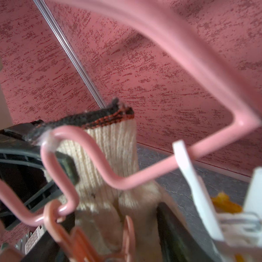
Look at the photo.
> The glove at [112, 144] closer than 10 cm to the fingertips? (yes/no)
Yes
